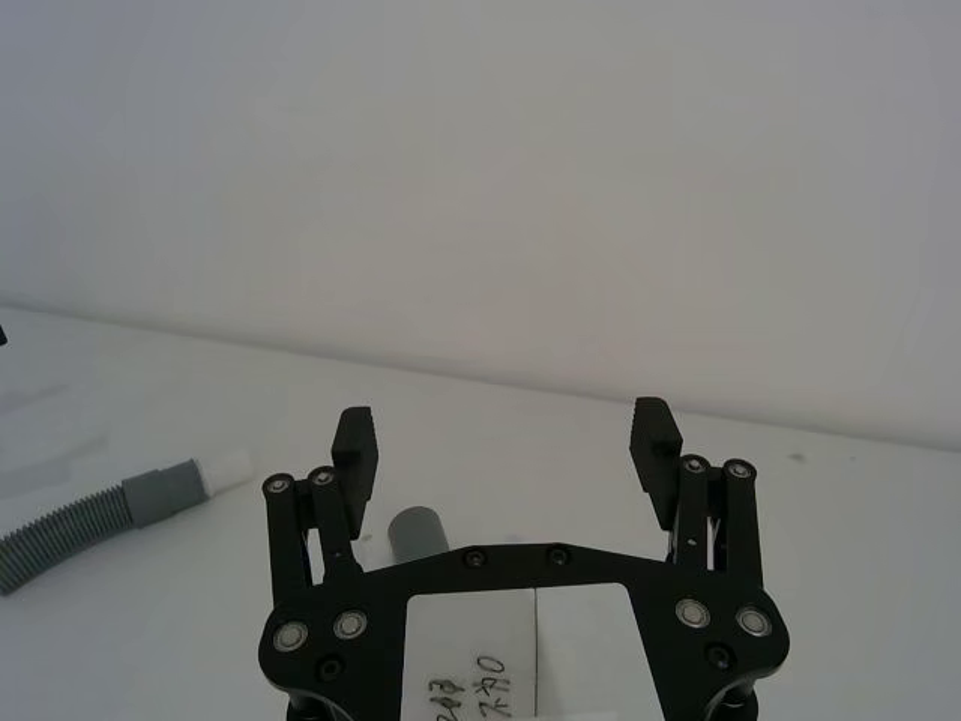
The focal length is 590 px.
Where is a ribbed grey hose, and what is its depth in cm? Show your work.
Location: (60, 526)
Endpoints: (83, 497), (104, 541)
Size in the image = sqrt((104 - 83)^2 + (541 - 497)^2) = 49 px
True size: about 2.6 cm
Distance = focal length * true size / size in the image = 590 * 2.6 / 49 = 31.3 cm
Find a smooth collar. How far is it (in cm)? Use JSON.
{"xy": [164, 494], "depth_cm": 30.6}
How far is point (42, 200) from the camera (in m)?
0.451
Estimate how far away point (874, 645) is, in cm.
28.2
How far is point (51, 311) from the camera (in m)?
0.501
